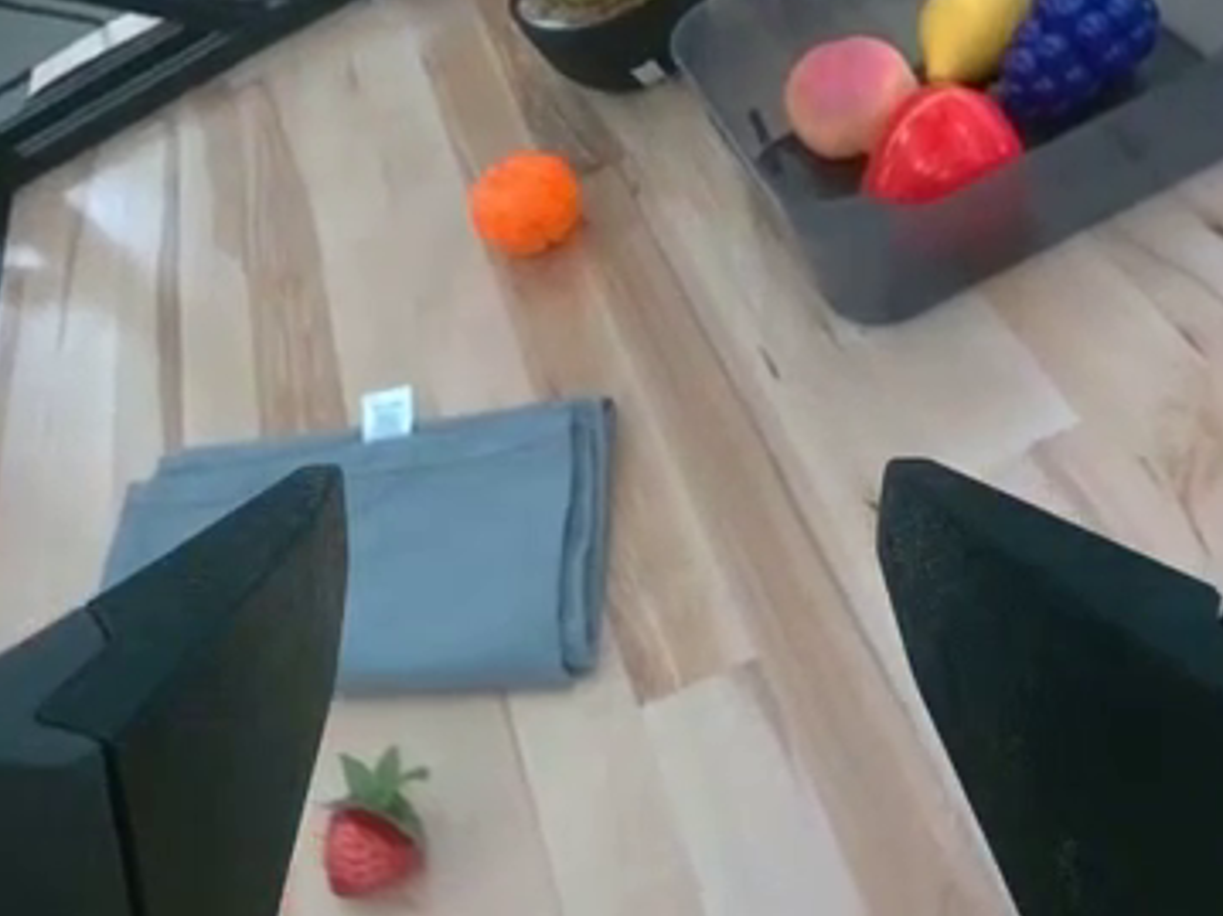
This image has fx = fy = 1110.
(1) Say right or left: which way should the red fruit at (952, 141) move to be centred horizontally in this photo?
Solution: left
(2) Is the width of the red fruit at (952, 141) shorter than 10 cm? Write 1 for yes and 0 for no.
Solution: 1
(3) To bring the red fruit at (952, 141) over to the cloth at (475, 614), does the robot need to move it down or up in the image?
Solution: down
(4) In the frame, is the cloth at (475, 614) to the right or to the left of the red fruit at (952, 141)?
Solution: left
